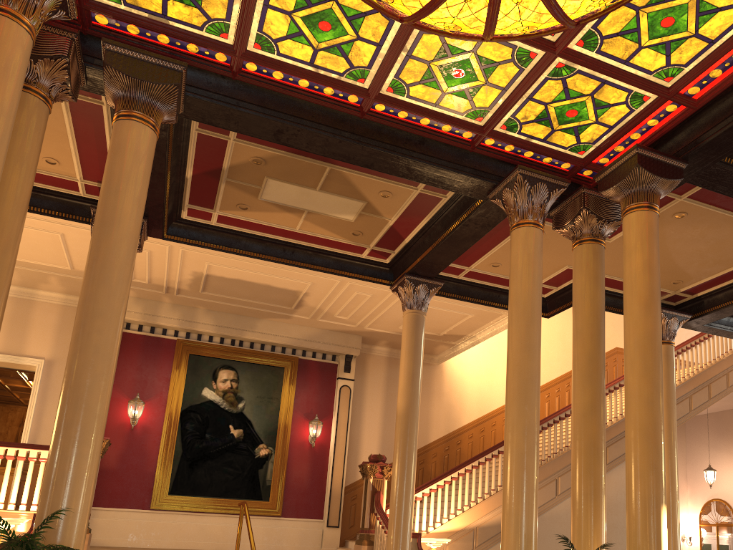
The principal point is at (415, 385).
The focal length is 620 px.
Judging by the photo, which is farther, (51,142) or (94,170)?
(94,170)

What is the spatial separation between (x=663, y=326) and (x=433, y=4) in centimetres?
740

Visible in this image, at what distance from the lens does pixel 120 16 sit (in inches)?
204

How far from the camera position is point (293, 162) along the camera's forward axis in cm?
725

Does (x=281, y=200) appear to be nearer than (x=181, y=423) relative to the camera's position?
Yes

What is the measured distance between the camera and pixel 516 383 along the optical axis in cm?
628

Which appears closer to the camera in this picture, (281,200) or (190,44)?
(190,44)

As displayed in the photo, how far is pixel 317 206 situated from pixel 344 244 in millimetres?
1125

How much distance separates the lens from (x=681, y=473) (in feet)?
58.2

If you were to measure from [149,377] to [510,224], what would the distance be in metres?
8.68

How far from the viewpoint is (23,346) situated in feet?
39.2

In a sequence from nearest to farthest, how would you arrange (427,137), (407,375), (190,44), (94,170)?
(190,44) < (427,137) < (94,170) < (407,375)

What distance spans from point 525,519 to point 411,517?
3.21m

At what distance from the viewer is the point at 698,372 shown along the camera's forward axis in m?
13.5

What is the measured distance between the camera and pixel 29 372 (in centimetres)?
1240

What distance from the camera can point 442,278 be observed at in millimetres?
10225

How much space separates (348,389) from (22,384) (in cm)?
713

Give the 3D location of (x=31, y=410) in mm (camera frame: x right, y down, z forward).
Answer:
(-7249, 467, 11747)

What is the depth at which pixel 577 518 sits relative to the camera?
6343 mm

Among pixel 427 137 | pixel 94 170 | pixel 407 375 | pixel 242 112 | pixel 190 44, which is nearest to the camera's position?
pixel 190 44

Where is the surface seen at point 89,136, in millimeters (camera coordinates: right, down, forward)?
(-3684, -2785, 6949)

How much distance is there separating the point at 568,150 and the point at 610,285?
3984 millimetres

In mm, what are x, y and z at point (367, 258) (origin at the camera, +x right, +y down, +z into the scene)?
(-771, -1979, 9644)
